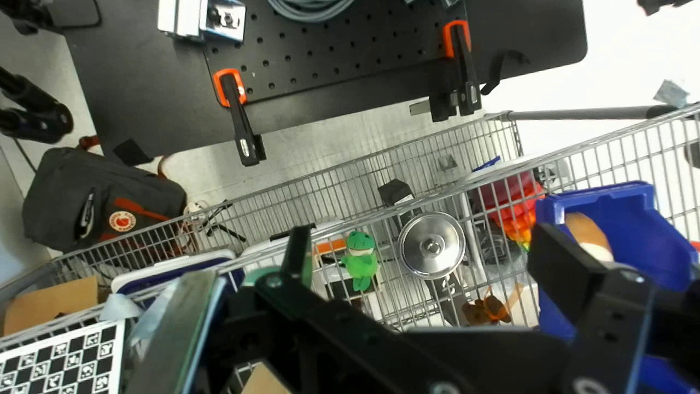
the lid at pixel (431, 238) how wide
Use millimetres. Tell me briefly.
The width of the lid at pixel (431, 238) is 99 millimetres.
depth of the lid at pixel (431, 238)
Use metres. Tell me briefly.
The lid at pixel (431, 238) is at a depth of 0.577 metres.
